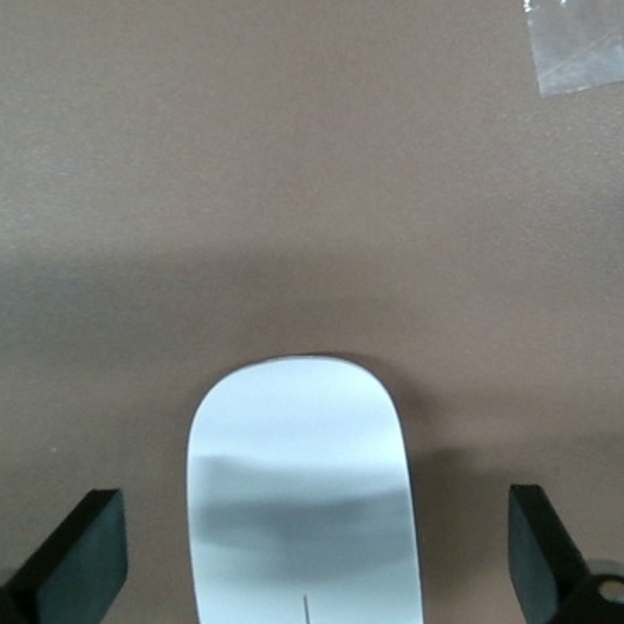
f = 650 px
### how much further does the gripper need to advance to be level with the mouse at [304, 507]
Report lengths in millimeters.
7

